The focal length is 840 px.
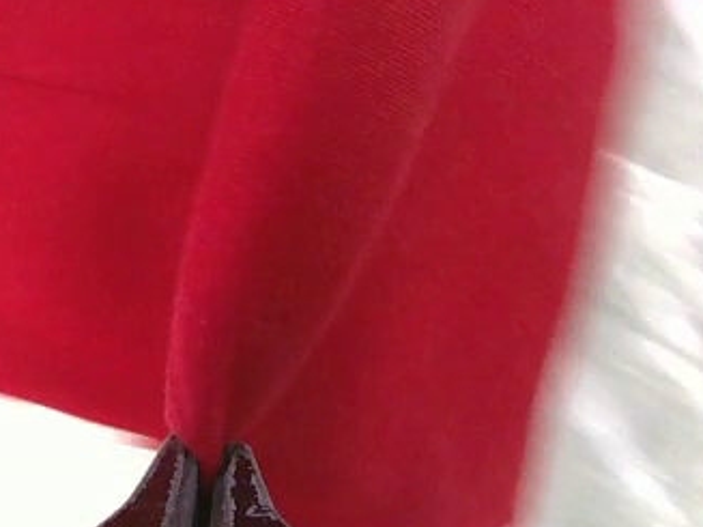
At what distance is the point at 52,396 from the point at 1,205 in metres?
0.053

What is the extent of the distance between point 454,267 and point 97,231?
0.304 ft

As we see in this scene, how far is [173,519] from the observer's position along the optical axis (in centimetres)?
9.9

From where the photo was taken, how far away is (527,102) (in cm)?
22.7

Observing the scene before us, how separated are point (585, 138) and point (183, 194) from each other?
10.7 cm

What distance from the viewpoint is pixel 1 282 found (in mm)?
214

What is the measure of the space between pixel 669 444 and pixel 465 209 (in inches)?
3.58

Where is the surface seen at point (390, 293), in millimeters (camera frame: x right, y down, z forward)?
(9, 8, 208)

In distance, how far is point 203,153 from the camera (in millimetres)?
218

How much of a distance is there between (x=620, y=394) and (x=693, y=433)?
0.024 meters

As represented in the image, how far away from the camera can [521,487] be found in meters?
0.235

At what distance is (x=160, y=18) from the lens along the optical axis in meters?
0.220

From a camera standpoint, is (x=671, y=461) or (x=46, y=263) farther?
(x=671, y=461)

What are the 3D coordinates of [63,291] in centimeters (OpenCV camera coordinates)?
(-7.6, 0.7, 21.5)

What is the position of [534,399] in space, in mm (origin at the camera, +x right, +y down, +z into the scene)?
(49, 37, 234)

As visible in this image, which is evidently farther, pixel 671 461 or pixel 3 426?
pixel 671 461

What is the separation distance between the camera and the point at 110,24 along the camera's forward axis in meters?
0.219

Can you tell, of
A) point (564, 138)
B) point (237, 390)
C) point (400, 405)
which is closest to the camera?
point (237, 390)

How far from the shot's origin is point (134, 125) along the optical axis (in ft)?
0.721

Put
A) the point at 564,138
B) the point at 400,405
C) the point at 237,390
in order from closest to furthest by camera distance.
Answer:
the point at 237,390
the point at 400,405
the point at 564,138

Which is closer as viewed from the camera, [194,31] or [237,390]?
[237,390]

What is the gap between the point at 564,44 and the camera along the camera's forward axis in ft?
0.756

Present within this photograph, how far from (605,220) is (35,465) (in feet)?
0.558
